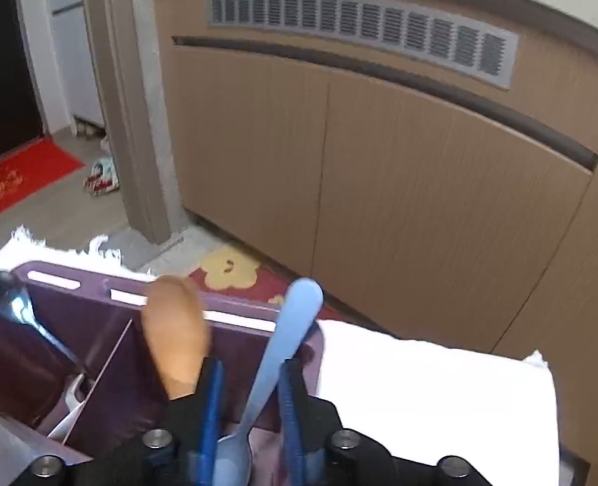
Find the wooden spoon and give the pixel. x=178, y=333
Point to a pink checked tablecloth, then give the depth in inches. I can't spot any pink checked tablecloth.
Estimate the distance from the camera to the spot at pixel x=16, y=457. Close to 6.6 inches.
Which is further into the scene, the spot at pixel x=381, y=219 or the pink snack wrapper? This image doesn't seem to have a pink snack wrapper in it.
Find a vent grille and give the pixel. x=359, y=24
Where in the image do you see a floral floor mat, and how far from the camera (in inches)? x=229, y=267, 41.7 inches
